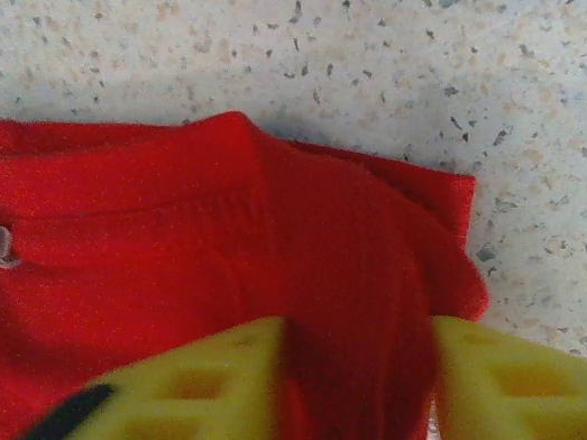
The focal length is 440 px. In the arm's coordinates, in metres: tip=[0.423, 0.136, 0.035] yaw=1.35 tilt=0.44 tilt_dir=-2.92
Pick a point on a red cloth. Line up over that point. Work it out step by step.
Red cloth: at (161, 237)
Going straight down, the gripper lands at: (357, 338)
Gap right in the image ≈ -0.055 m
Gap up in the image ≈ 0.017 m
Image right, in the arm's axes = (cos(yaw), sin(yaw)) = (cos(1.35), sin(1.35)) = (0.219, 0.976)
Image up, in the arm's axes = (-sin(yaw), cos(yaw)) = (-0.976, 0.219)
Move = gap right × image right + gap up × image up = -0.055 × (0.219, 0.976) + 0.017 × (-0.976, 0.219) = (-0.029, -0.050) m
New position = tip + move = (0.423, 0.136) + (-0.029, -0.050) = (0.394, 0.086) m
Length of the move = √((-0.029)² + (-0.050)²) = 0.058 m
Already lined up (within 0.02 m)? 0.058 ≥ 0.02, so no
